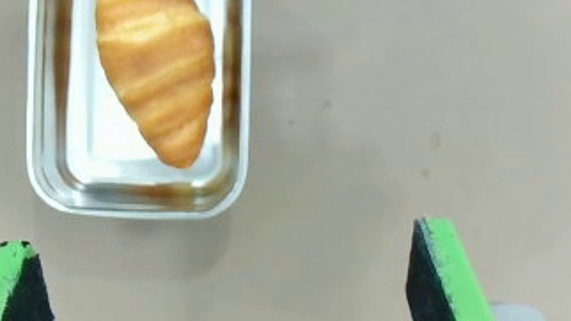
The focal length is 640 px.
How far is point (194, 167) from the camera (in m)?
0.414
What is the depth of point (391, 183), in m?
0.415
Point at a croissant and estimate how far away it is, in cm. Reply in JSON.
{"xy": [153, 31], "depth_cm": 36.6}
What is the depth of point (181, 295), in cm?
41.6
